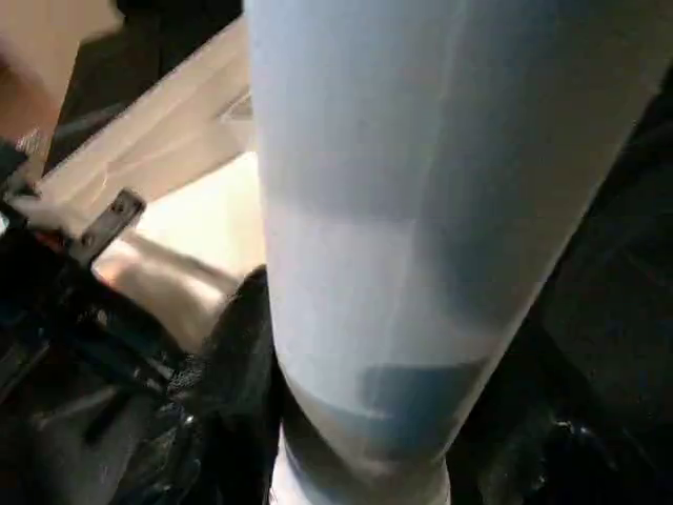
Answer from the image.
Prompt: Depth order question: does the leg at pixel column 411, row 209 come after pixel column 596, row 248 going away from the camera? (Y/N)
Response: N

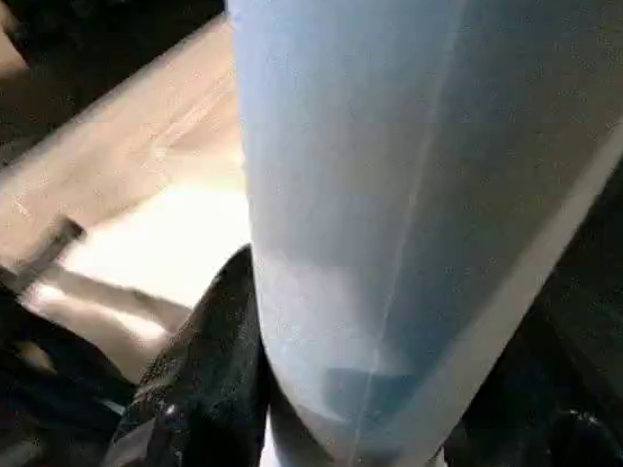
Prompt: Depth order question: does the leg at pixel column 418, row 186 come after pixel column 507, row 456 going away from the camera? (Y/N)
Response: N

